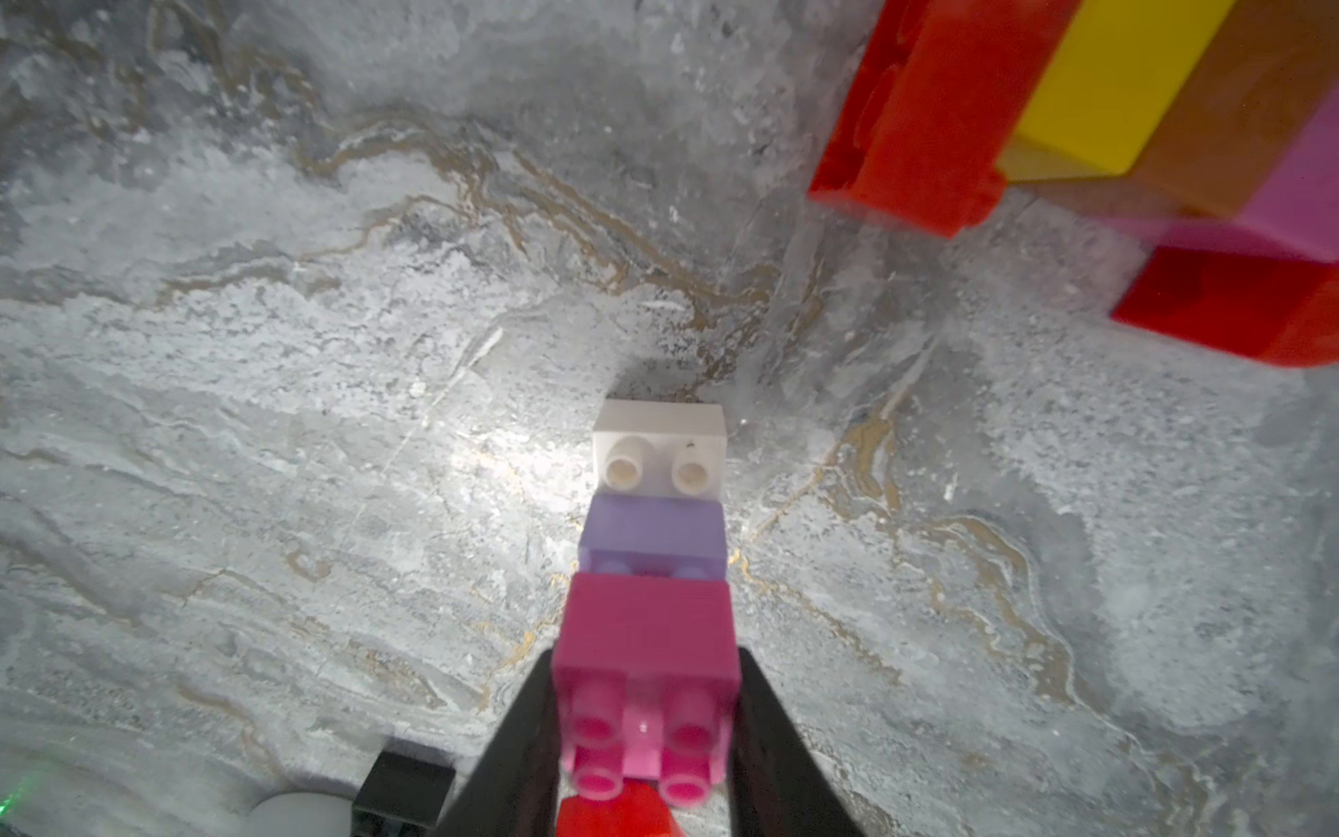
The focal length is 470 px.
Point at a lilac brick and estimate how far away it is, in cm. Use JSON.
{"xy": [644, 536], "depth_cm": 10.1}
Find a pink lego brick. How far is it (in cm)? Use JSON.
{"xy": [644, 652], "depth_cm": 8.1}
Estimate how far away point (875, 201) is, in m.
0.078
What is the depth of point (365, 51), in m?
0.102
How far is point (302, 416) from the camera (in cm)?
13.5
